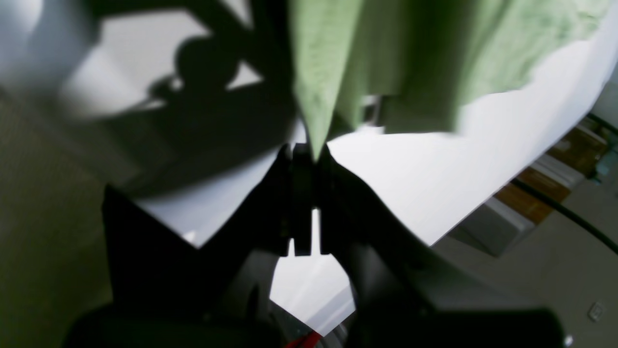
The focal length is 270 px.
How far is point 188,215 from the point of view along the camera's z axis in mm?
130

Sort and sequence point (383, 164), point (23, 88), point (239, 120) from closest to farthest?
1. point (23, 88)
2. point (239, 120)
3. point (383, 164)

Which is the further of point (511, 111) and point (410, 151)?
point (511, 111)

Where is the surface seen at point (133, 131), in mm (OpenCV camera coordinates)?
(-62, -15, 93)

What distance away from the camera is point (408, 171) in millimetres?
240

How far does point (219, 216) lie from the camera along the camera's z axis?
143 millimetres

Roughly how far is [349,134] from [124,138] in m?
0.105

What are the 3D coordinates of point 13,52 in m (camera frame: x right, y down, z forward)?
(-0.073, -0.030, 0.064)

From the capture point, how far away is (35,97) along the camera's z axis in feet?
0.235

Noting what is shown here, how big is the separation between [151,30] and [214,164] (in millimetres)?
57

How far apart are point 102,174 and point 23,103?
3.1 centimetres

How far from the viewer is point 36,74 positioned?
0.069 metres

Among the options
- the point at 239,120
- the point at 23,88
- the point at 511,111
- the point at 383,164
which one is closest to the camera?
the point at 23,88

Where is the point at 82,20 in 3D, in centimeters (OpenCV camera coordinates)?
(-6.0, -4.0, 6.8)

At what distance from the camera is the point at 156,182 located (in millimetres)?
110

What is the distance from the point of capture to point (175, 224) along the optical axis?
0.418 ft

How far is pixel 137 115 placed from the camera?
0.090m

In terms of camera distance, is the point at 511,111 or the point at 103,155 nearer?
the point at 103,155

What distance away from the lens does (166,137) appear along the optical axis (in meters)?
0.100

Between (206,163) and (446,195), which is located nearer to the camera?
(206,163)

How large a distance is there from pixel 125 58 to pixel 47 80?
0.067 feet
